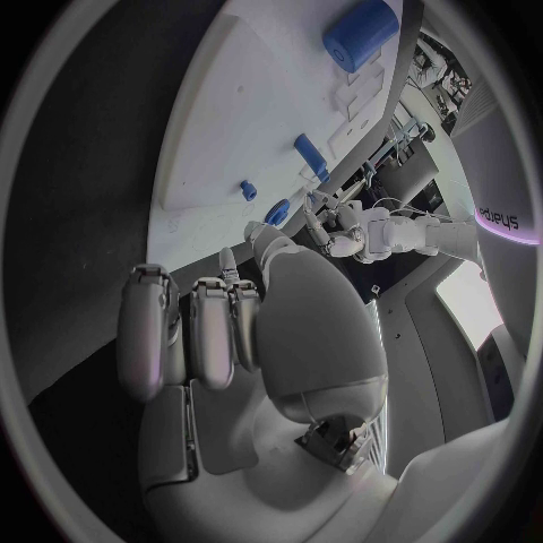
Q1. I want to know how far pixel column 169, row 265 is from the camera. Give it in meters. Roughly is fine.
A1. Roughly 0.17 meters.

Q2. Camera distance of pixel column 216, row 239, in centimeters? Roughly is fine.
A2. Roughly 22 centimeters.

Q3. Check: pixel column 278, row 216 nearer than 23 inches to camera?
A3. Yes.

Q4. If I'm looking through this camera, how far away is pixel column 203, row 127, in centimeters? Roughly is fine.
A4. Roughly 7 centimeters.

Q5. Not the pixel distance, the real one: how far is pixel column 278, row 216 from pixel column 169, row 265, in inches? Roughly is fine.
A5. Roughly 8 inches.

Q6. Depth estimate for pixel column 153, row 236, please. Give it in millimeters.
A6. Roughly 117 millimeters.

